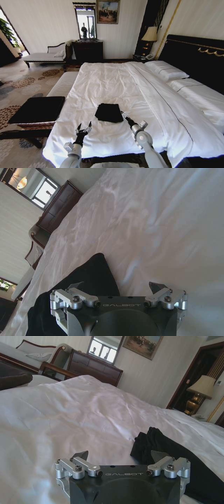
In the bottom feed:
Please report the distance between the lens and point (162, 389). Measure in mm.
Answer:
3593 millimeters
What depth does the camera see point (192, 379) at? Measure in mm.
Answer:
3376 millimeters
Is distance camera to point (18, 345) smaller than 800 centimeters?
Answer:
Yes
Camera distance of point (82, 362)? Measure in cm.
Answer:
288.5 centimeters
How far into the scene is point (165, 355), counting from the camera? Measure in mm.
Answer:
3312 millimeters
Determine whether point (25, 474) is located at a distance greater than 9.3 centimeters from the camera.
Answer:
Yes
